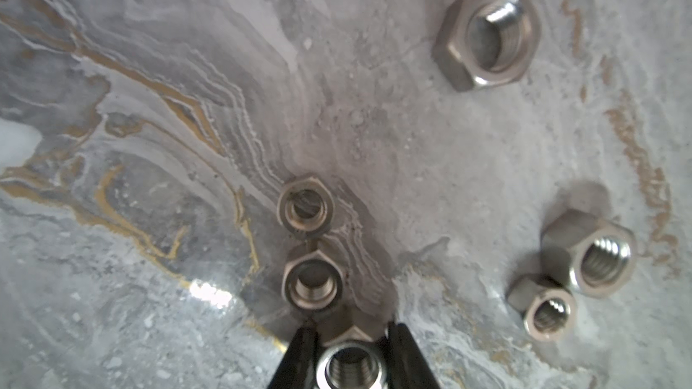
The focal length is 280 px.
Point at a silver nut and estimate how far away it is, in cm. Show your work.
Pixel: (541, 301)
Endpoints: (522, 323), (562, 288)
Apparent size = √((562 − 522)² + (323 − 288)²) = 53 px
Actual size ≈ 1.7 cm
Depth = focal length × actual size ÷ apparent size = 280 × 1.7 ÷ 53 = 9.0 cm
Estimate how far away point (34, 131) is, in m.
0.077
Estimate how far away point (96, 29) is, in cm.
7.4
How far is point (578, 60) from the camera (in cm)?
8.8
